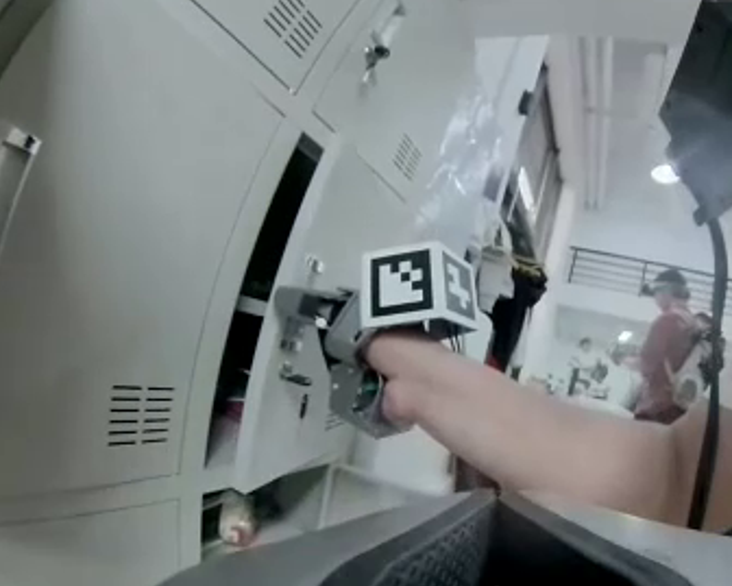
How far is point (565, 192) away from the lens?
5.01 m

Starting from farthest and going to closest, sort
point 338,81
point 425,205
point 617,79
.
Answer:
point 617,79 → point 425,205 → point 338,81

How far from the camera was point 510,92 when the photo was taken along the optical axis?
1.95 metres

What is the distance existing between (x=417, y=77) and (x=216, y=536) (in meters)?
0.89

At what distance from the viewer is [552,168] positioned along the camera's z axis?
182.74 inches

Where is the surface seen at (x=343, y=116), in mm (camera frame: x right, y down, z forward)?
(-42, -245, 460)

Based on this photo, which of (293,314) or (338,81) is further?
(338,81)

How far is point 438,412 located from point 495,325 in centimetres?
133.9

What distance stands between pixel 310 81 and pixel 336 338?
332mm

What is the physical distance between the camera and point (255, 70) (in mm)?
352

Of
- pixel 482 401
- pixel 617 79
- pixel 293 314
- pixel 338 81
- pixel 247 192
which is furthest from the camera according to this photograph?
pixel 617 79

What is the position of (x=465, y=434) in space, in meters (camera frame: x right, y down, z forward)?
(0.071, 0.109, 0.230)

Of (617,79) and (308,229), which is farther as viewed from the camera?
(617,79)

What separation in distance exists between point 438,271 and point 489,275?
124.5cm

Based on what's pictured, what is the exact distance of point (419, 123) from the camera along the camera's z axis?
1.934 ft

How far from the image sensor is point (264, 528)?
0.62 meters

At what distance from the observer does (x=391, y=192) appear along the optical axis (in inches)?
22.50

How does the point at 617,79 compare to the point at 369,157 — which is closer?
the point at 369,157

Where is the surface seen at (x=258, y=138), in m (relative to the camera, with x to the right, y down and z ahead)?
(-0.126, -0.171, 0.376)

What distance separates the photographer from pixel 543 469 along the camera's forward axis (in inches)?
7.32

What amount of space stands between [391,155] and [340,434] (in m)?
0.47

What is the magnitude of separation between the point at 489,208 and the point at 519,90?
4.660 feet

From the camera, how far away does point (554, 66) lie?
3.21 m
